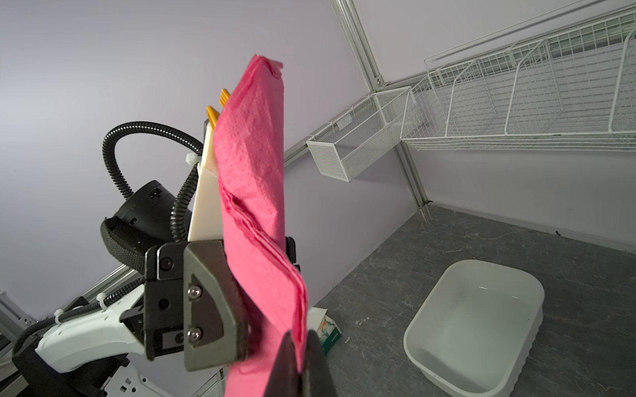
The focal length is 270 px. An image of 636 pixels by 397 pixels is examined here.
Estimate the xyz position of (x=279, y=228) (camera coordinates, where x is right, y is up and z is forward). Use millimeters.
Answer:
(-14, -10, 101)

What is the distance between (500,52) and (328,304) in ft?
2.19

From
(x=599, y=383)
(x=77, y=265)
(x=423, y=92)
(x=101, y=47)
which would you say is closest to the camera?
(x=599, y=383)

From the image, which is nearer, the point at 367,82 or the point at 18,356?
the point at 18,356

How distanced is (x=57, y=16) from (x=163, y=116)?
0.25 meters

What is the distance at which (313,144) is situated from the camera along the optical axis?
72.4cm

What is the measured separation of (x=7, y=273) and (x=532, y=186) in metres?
1.15

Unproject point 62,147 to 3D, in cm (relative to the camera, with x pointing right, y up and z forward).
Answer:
(-54.0, 10.0, 53.6)

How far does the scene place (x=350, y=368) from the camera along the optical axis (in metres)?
0.61

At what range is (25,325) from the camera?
54.0 centimetres

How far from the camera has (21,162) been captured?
1.676 feet

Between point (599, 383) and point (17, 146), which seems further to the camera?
point (17, 146)

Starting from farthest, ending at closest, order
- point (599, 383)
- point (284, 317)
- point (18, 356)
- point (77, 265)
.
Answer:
point (77, 265) > point (599, 383) > point (18, 356) > point (284, 317)

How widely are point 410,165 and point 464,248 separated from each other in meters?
0.31

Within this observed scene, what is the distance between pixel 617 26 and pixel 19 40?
1.00 meters

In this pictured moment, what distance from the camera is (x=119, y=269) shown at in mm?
610

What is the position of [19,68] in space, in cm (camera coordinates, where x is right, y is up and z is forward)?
(-58.6, 23.9, 48.9)

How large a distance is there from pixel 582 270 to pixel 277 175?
69.2cm

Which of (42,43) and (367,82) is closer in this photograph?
(42,43)

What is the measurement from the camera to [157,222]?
225mm

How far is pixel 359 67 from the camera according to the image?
0.82m

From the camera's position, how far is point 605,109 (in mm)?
480

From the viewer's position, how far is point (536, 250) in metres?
0.63
